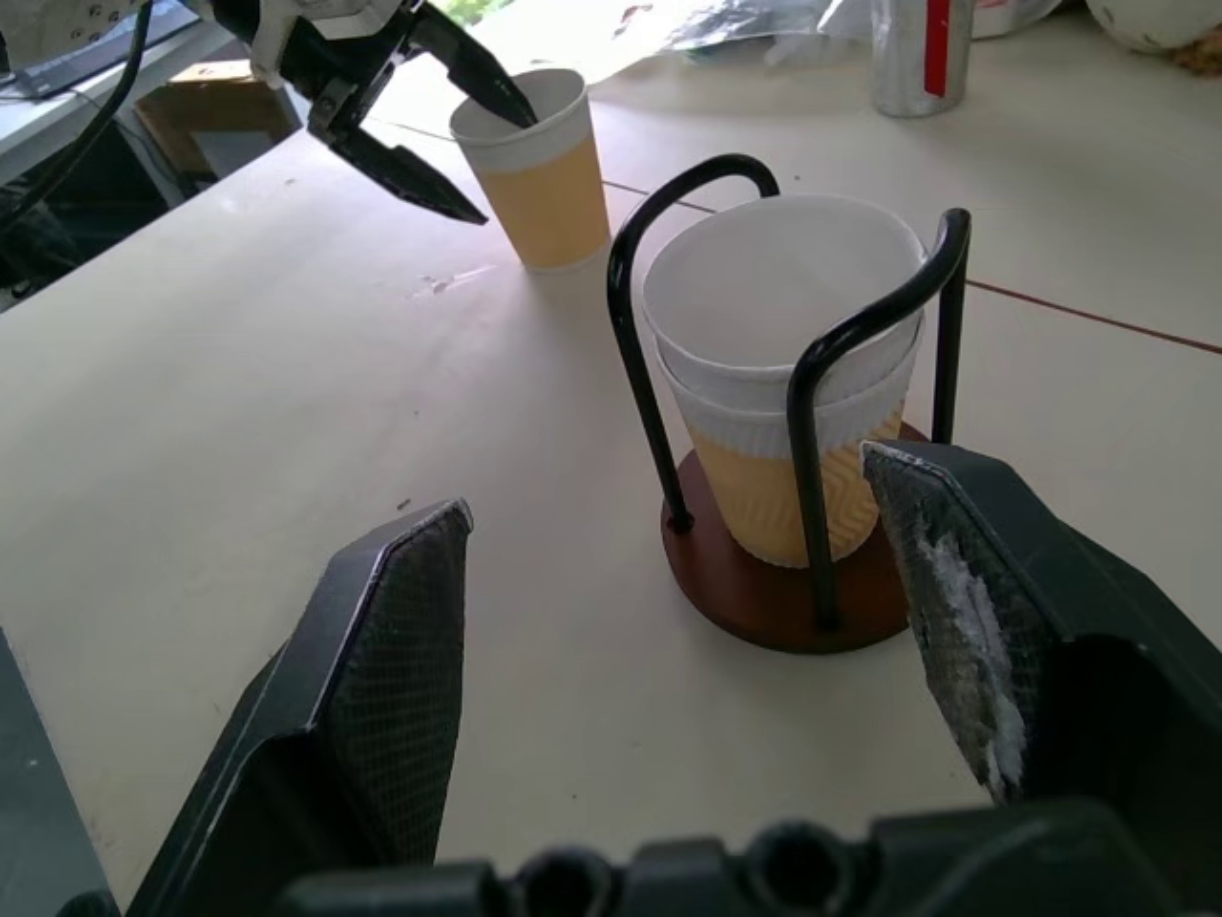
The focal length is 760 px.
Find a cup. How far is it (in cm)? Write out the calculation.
Pixel: (541, 180)
Opposite edges: (489, 199), (594, 148)
Apparent size = √((594 − 489)² + (199 − 148)²) = 117 px
Physical size ≈ 6.0 cm
Distance = focal length × physical size / apparent size = 760 × 6.0 / 117 = 39.0 cm
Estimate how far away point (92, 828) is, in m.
0.263
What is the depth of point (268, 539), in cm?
33.4
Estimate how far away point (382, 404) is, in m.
0.376
